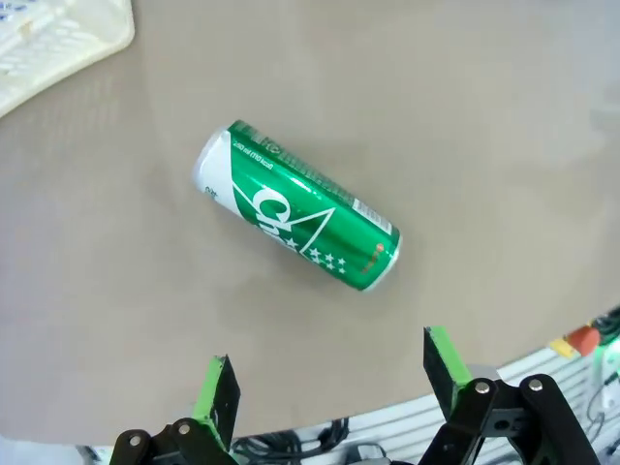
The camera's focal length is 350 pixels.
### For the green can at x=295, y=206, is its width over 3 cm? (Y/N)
Y.

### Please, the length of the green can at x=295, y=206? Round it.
About 14 cm.

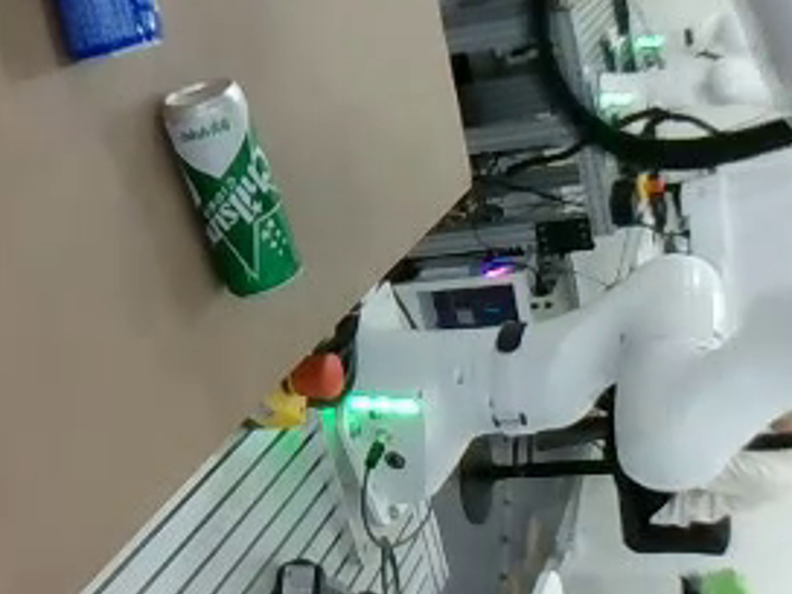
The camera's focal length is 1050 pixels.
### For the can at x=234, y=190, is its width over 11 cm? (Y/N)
N.

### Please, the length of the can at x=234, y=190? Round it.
About 14 cm.

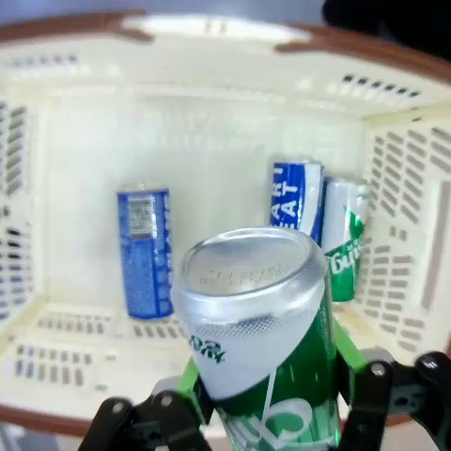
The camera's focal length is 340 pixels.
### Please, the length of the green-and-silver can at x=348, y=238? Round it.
About 13 cm.

